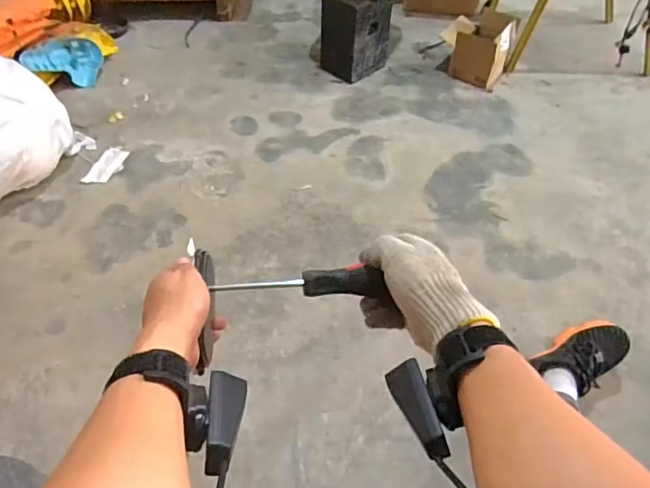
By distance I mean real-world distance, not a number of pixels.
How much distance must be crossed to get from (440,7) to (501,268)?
1.374 metres

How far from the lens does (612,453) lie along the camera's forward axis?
0.282 m

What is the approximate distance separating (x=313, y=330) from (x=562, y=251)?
0.692 m

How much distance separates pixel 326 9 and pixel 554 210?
96.3 centimetres

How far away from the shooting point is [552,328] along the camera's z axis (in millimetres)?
1171

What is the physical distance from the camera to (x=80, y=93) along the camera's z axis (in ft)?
5.514

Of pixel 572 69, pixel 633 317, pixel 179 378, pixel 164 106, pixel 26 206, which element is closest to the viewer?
pixel 179 378

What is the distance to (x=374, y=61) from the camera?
185.4 cm

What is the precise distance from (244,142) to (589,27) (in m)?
1.694

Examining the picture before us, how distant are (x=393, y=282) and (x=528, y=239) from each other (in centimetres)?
104.6

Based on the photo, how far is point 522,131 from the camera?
1694 millimetres

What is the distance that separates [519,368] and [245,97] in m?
1.597

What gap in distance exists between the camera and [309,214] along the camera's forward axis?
1399 mm

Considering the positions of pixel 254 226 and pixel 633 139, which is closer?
pixel 254 226

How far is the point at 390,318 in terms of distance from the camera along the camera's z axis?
1.624ft

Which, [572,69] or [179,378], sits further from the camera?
[572,69]

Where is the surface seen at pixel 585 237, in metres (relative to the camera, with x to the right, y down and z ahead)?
(0.698, -0.018, 1.394)

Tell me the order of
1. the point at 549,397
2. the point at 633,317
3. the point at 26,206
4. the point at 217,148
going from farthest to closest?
the point at 217,148
the point at 26,206
the point at 633,317
the point at 549,397

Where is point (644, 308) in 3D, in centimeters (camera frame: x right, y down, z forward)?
(75.5, 15.3, 123.4)

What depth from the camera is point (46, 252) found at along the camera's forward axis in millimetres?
1288

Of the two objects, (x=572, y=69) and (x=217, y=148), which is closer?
(x=217, y=148)

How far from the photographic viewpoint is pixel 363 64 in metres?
1.811

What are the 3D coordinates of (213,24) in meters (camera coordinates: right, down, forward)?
(-0.454, -0.893, 2.071)
